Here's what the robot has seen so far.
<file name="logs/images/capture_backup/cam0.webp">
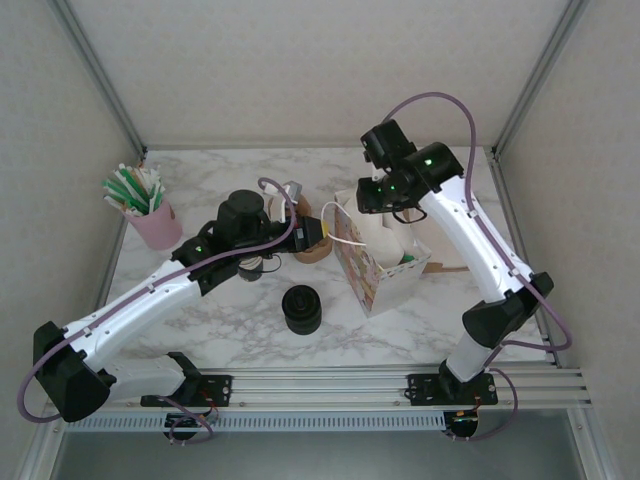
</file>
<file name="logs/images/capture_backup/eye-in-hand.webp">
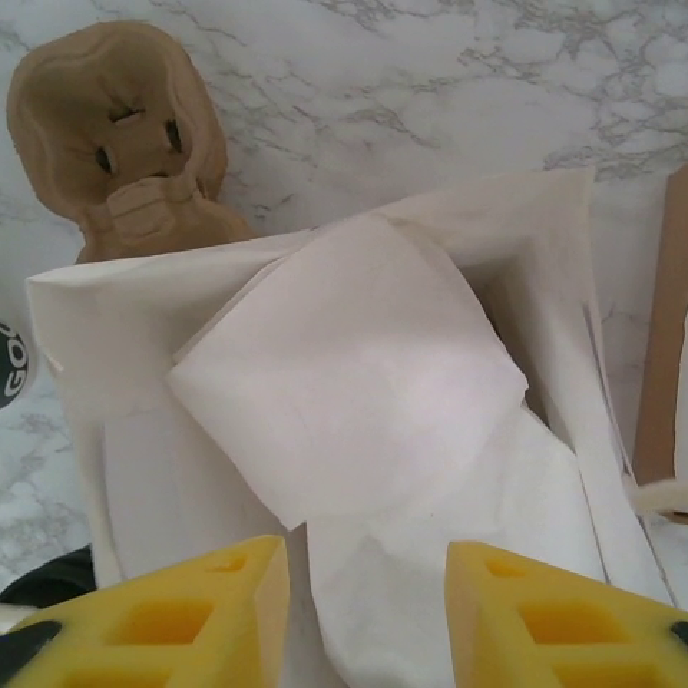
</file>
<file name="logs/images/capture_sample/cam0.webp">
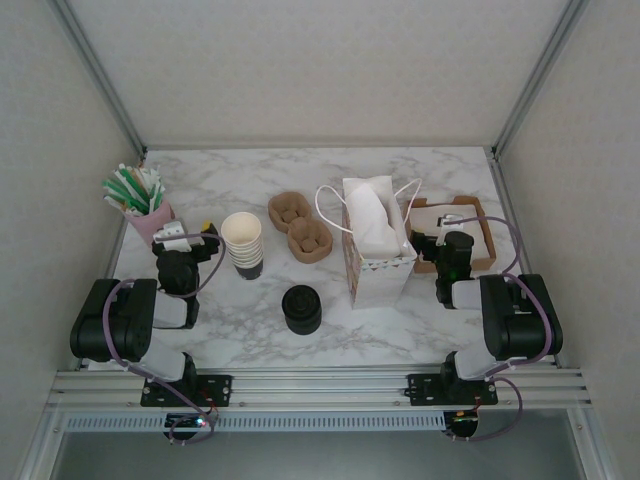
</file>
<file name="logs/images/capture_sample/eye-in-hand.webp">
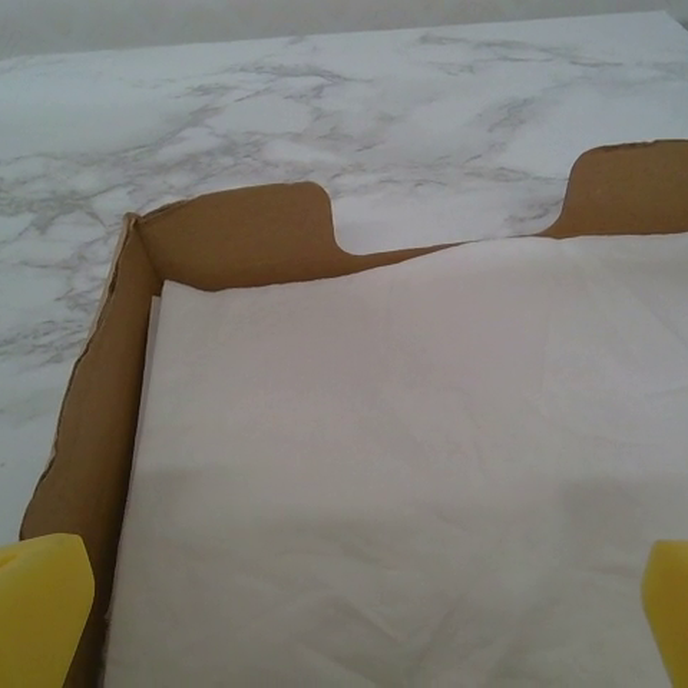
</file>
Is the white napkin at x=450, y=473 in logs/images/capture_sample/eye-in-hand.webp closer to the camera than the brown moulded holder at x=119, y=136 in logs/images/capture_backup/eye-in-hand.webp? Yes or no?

Yes

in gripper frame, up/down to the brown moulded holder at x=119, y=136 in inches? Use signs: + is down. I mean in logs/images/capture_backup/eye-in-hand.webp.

-1.8

